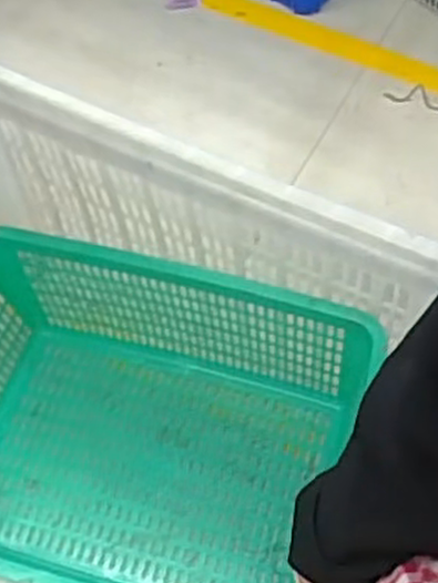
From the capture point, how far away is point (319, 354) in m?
1.148

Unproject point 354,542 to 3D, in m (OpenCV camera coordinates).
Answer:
(0.088, 0.162, 0.529)

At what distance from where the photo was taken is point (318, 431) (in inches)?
47.67

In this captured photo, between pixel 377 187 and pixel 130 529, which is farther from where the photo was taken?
pixel 377 187

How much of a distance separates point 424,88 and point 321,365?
637mm

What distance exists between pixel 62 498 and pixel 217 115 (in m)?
0.738

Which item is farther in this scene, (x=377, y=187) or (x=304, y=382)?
(x=377, y=187)

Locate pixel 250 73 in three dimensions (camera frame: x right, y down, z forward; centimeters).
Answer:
(6.1, -41.9, 155.5)

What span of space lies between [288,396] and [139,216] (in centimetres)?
34.5

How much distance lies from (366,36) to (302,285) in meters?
0.558

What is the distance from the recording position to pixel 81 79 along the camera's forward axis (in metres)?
1.572

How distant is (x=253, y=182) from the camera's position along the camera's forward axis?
0.966 meters

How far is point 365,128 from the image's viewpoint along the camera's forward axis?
149.1 centimetres

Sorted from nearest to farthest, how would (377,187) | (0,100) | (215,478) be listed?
1. (0,100)
2. (215,478)
3. (377,187)

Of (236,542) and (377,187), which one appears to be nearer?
(236,542)

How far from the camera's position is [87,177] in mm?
1151

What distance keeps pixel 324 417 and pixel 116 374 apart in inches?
12.71

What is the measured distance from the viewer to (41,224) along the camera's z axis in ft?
4.186

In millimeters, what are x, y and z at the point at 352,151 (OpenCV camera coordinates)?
(243, -256, 1465)

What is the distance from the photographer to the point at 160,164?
100.0cm

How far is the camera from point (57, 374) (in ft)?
4.207

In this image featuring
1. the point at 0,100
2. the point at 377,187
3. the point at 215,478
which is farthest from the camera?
the point at 377,187

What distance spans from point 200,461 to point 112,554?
0.559 ft
